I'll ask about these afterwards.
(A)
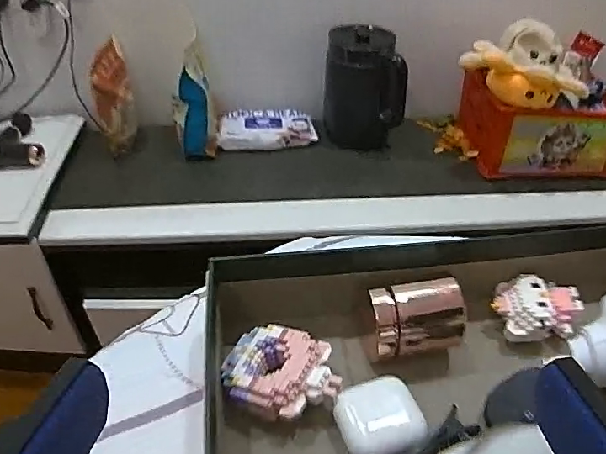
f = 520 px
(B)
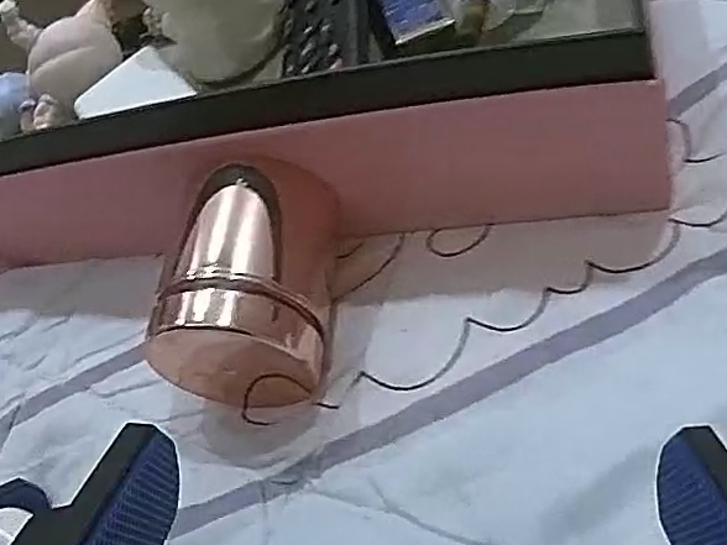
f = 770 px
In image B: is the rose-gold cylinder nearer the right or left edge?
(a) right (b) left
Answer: (b) left
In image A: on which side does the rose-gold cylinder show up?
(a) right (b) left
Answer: (a) right
